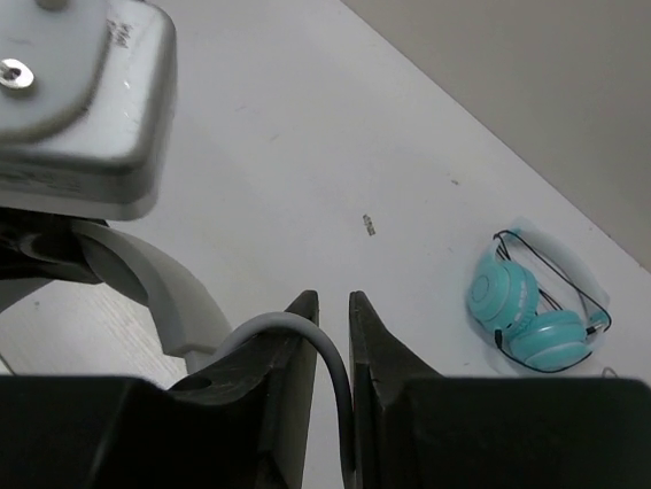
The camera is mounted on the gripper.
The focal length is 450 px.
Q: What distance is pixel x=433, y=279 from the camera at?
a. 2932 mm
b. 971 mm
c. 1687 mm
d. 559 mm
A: d
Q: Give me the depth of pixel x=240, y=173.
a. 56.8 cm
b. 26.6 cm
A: a
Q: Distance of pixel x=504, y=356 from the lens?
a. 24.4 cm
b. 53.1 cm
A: b
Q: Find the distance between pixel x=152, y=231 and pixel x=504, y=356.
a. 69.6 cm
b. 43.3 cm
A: b
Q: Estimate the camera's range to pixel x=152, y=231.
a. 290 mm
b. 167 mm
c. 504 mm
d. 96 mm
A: c
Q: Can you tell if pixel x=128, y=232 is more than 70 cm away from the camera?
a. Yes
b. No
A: b
